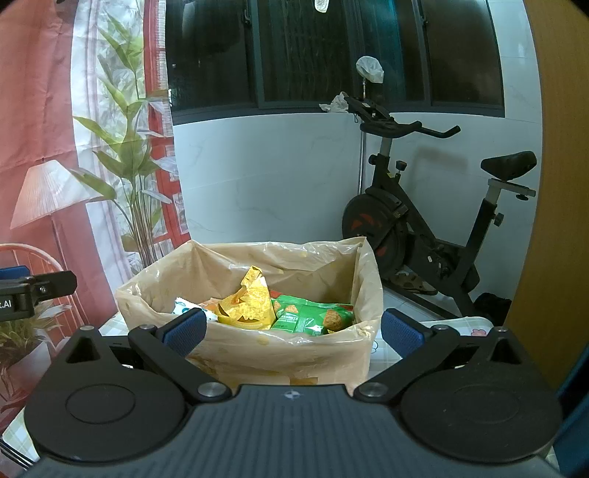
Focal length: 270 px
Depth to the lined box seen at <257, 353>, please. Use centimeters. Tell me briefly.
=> Roughly 23.4 cm from the viewpoint.
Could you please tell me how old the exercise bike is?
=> I'm afraid I can't tell the bike's age from this photo.
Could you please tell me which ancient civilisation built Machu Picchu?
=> The Inca civilisation.
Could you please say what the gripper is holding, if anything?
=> It doesn't appear to be holding anything.
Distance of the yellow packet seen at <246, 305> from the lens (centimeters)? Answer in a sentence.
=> The camera is 33.9 cm from the yellow packet seen at <246, 305>.
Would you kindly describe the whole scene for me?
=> A robot gripper with dark arms and blue pads is in the foreground, facing a plastic-lined box with several colourful packets inside. Behind it, an exercise bike stands by a pale wall beneath dark windows. On the left is a reddish backdrop showing a leafy plant and a lamp.
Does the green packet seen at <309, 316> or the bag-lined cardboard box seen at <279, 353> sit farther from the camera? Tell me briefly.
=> the green packet
